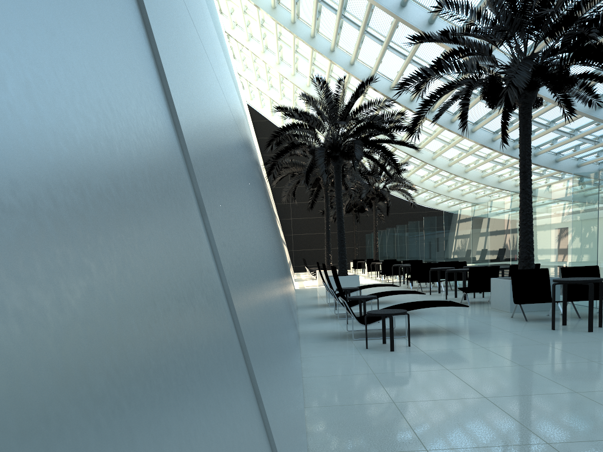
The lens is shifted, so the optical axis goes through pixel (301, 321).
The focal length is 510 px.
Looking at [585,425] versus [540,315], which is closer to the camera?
[585,425]

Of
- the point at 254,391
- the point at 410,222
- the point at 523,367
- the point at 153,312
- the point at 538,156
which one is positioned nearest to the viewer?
the point at 153,312

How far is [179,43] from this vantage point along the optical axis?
8.46ft

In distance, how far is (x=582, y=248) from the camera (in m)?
10.0

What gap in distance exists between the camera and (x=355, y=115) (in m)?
15.7

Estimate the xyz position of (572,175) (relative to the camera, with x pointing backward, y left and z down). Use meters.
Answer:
(-23.93, -12.61, -6.80)

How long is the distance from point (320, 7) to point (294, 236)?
21983 mm

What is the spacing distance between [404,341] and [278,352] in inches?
179

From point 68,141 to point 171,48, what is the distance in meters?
1.68

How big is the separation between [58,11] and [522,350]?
6564 mm

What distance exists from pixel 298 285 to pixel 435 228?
6480 millimetres

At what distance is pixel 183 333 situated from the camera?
115cm

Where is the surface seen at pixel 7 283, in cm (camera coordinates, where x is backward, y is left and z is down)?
(-51, 29, -4)

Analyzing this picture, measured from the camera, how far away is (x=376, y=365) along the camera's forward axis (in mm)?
6101

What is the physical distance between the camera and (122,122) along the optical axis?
3.72 ft

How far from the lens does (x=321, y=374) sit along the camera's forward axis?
229 inches

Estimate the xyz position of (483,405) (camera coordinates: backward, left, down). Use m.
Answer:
(-4.38, -1.55, 0.71)

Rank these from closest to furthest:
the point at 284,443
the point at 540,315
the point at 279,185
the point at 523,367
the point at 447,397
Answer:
the point at 284,443 → the point at 447,397 → the point at 523,367 → the point at 540,315 → the point at 279,185

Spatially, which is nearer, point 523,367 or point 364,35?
point 523,367

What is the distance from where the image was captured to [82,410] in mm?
595

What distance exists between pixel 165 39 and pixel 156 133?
886mm

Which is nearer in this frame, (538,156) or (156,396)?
(156,396)

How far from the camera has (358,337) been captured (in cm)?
820
